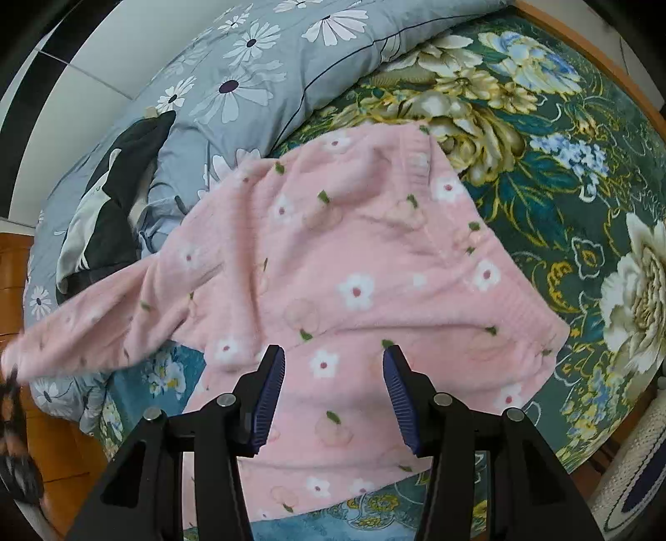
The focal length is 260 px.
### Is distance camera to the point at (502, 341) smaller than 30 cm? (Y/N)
Y

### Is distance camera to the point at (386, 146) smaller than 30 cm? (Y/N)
Y

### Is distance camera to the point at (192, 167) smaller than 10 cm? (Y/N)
N

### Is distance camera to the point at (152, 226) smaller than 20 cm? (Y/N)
N

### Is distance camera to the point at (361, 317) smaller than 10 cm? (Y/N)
N

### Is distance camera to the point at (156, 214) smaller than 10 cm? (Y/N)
N

